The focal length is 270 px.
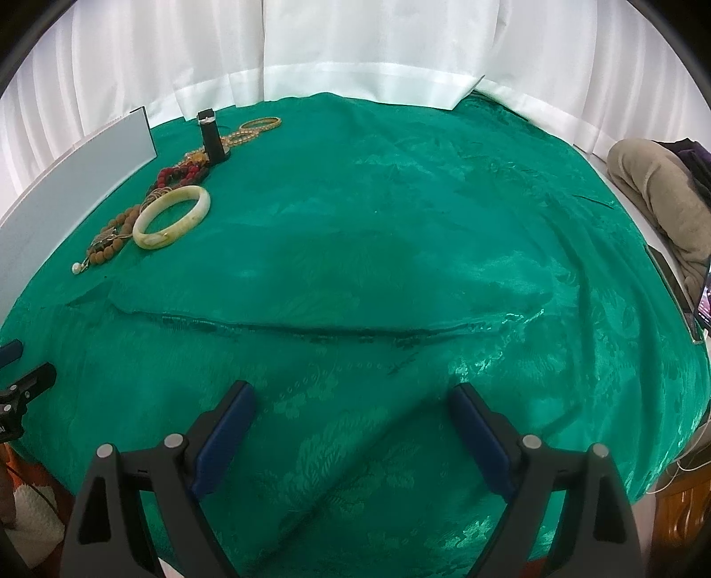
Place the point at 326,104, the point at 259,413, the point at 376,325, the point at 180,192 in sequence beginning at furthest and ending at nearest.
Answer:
the point at 326,104 → the point at 180,192 → the point at 376,325 → the point at 259,413

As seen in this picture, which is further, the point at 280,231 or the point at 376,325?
the point at 280,231

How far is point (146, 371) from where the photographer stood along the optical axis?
0.111 meters

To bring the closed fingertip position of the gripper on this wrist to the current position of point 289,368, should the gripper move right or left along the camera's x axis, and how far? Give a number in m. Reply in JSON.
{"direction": "left", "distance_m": 0.029}

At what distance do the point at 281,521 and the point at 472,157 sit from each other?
345 mm

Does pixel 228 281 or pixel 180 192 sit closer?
pixel 228 281

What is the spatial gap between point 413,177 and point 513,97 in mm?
560

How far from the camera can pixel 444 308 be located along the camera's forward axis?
5.27 inches

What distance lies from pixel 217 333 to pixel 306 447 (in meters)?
0.072

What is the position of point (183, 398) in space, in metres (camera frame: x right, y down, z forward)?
(-0.079, 0.043, 0.105)

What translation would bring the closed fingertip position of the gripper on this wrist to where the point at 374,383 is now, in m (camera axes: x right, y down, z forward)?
(0.009, -0.004, -0.016)

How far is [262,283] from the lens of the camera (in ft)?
0.473

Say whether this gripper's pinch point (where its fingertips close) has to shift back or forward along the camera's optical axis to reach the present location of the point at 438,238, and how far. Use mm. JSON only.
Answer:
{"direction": "forward", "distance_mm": 37}

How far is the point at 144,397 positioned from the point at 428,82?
0.601 meters

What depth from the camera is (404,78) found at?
37.4cm

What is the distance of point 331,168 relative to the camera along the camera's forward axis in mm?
226

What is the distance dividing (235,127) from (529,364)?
484 mm

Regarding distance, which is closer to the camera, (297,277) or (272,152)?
(297,277)

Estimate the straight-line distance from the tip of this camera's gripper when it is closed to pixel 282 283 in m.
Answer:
0.064

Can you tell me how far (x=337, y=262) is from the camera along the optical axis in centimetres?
15.3

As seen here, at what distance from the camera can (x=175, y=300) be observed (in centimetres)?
13.7

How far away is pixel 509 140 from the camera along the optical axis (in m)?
0.325

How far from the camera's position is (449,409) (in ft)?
0.344

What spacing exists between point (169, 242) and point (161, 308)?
0.067 meters

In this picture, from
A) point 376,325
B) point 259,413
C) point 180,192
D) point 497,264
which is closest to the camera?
point 259,413

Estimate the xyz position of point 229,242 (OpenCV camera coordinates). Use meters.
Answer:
(-0.081, -0.042, 0.166)

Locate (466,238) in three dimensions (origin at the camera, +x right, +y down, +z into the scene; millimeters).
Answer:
(77, -45, 167)
